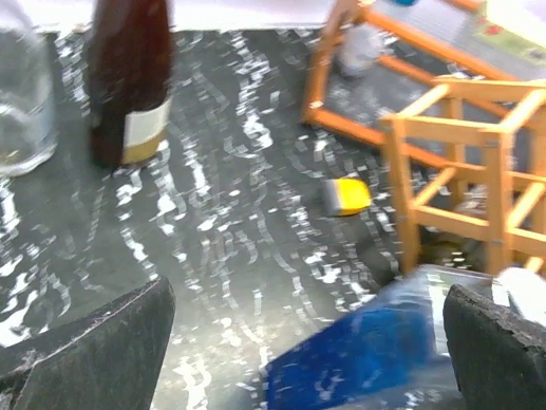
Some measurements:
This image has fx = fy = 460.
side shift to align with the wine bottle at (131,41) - 139 mm left.
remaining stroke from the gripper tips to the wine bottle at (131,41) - 258 mm.
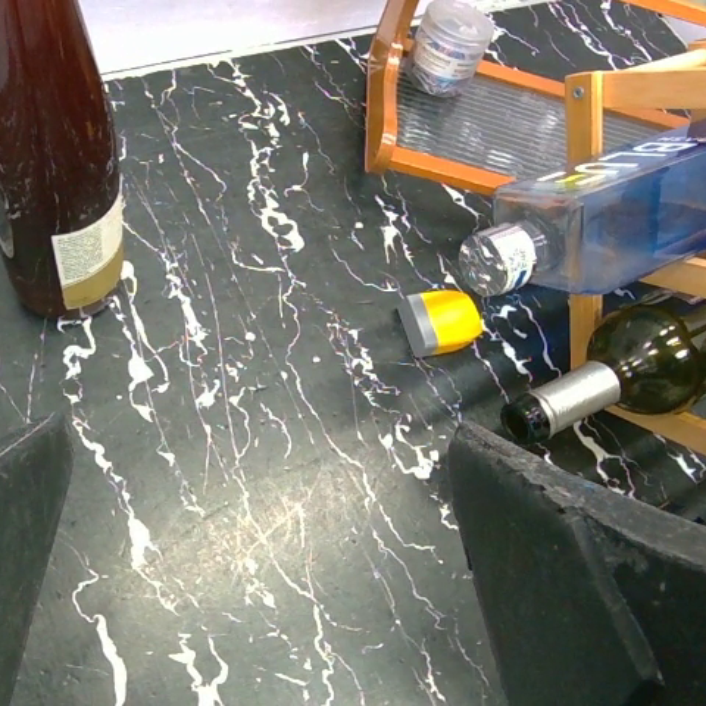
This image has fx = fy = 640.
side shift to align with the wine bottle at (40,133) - 98 mm left.
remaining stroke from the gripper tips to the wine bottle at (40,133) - 176 mm.
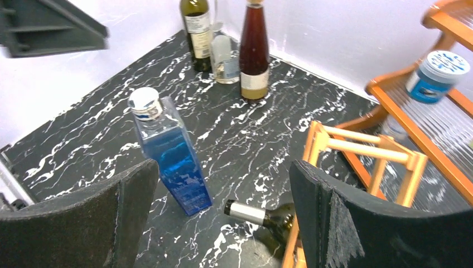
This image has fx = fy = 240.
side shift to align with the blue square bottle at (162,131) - 76 mm left.
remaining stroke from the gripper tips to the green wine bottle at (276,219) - 66 mm.
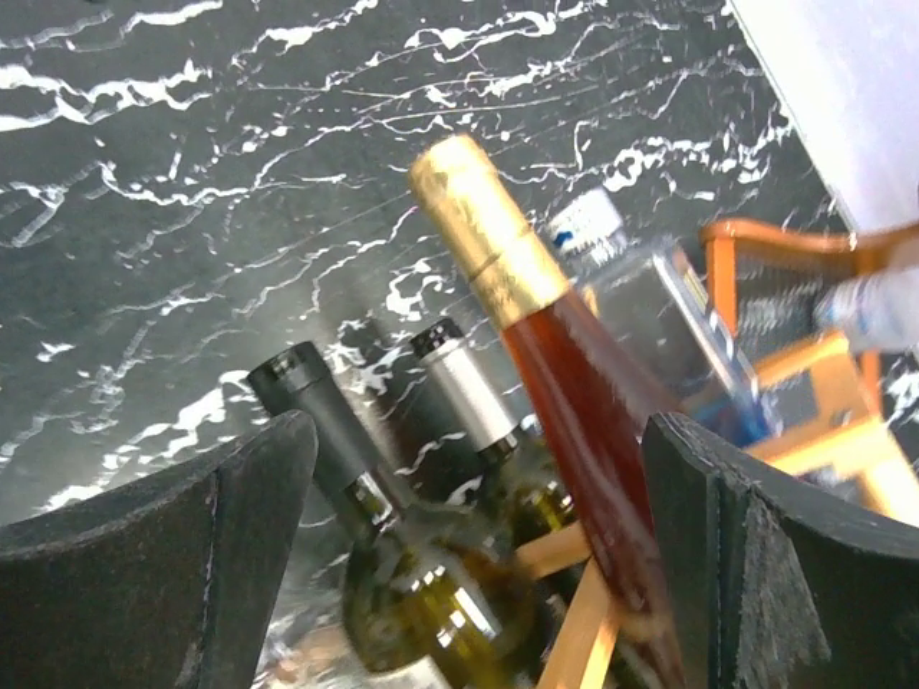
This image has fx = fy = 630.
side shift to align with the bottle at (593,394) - 33 mm right.
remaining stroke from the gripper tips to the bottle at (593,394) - 31 mm.
